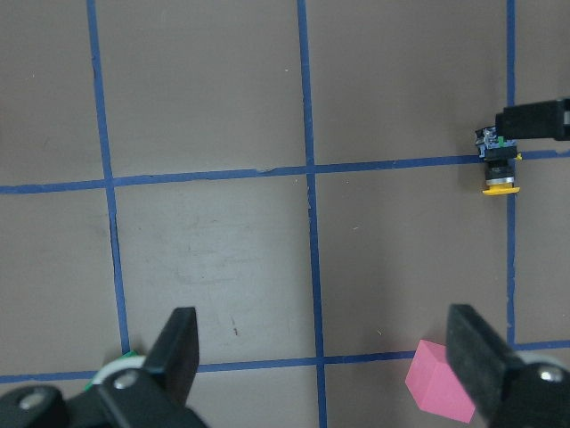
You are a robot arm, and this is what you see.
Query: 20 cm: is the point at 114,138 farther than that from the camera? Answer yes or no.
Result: yes
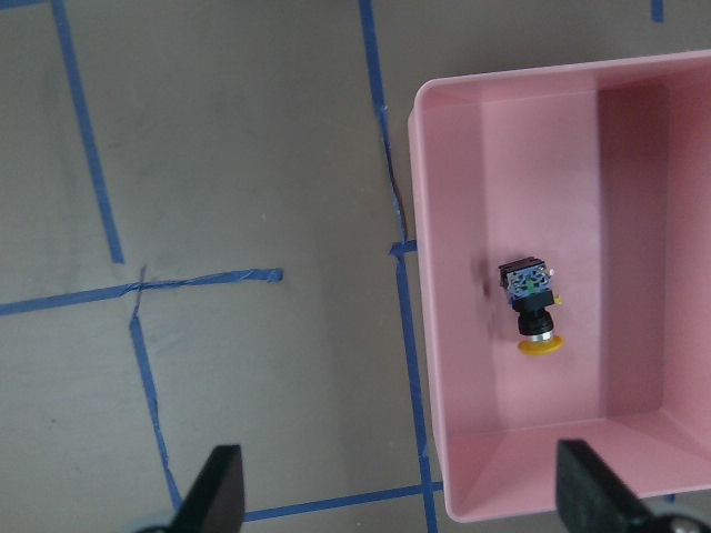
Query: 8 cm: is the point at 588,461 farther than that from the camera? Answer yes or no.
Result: yes
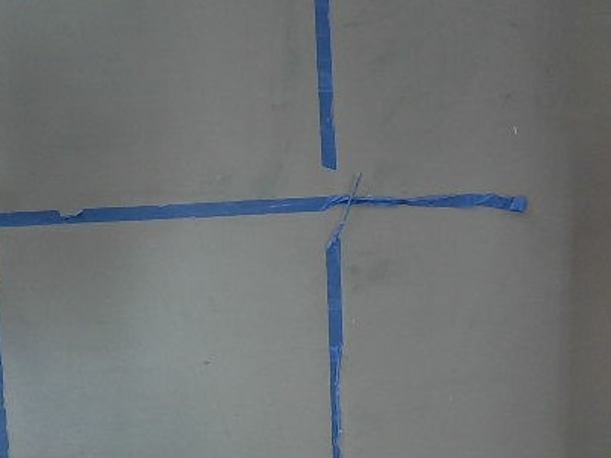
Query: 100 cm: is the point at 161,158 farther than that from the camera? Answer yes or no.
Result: no
